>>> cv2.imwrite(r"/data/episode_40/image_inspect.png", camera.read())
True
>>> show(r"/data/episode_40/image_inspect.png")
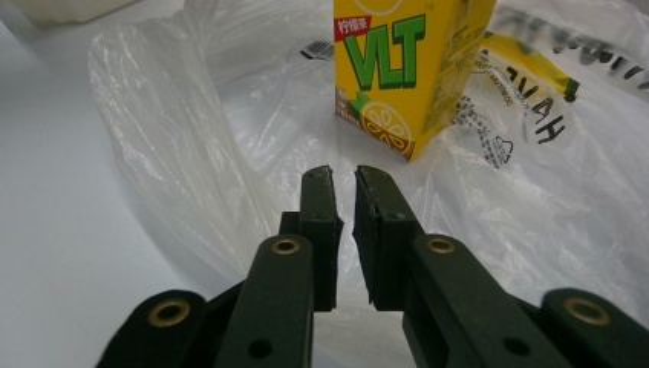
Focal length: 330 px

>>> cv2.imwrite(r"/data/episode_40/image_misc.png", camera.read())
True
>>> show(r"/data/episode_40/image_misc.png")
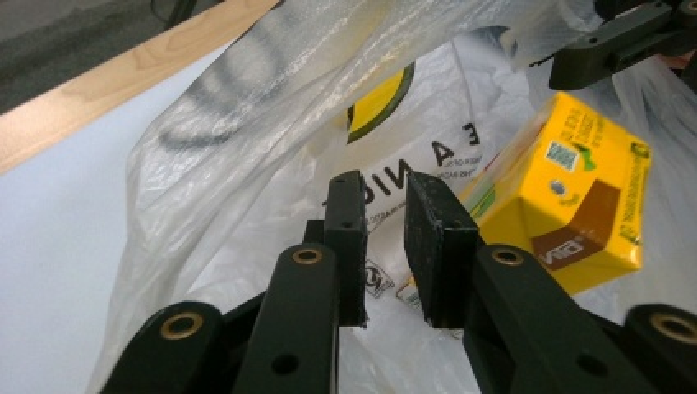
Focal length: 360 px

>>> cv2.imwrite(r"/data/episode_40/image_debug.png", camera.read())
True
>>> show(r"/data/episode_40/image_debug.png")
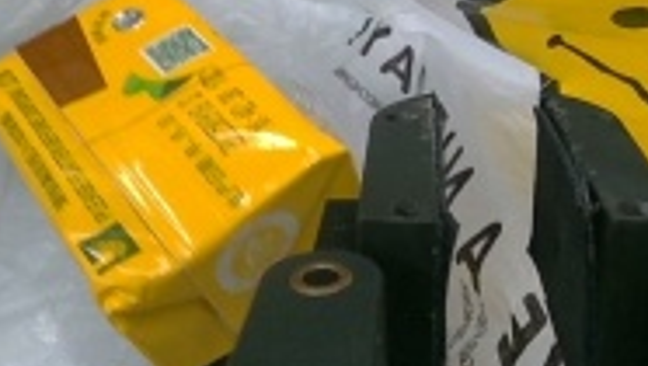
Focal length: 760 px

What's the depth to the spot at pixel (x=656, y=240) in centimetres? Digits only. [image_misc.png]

25.1

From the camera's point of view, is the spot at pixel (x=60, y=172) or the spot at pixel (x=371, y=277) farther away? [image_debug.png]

spot at pixel (x=60, y=172)

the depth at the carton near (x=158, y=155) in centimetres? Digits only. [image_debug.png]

11.7

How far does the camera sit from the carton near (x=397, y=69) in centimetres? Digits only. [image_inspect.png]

15.8

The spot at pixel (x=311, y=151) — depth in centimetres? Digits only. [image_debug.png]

11.2

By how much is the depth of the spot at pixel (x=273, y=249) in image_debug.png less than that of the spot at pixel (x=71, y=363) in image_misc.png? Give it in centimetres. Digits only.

3.4

